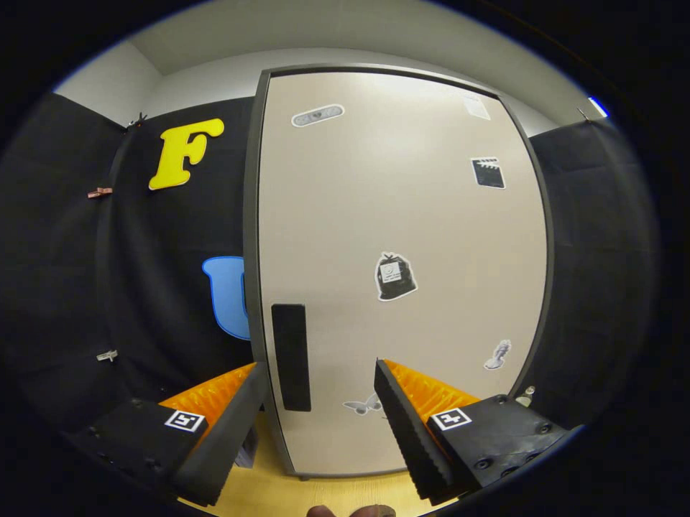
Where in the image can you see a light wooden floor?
(294,492)

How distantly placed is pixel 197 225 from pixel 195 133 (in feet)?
1.26

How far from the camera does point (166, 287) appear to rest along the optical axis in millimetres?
566

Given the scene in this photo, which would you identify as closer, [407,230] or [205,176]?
[407,230]

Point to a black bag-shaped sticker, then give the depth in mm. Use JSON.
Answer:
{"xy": [394, 278], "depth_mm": 206}

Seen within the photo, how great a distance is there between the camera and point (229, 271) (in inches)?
23.14

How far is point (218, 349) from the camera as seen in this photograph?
597mm

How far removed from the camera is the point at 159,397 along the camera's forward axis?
0.51 m

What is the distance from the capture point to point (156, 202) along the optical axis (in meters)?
0.56

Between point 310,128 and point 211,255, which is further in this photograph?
point 211,255

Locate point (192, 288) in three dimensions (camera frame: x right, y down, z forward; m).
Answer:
(-0.450, 0.098, 0.588)

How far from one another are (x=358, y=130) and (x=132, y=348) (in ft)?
3.06

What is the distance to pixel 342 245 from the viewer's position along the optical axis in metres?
0.20

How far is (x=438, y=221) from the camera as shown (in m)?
0.21

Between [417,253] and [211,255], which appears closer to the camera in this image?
[417,253]

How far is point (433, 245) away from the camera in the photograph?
0.21 meters

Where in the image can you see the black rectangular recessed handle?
[290,357]

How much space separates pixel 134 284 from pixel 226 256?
35.9 centimetres

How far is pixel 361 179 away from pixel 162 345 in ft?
2.63

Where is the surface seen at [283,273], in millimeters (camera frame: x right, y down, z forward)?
(-54, 15, 204)
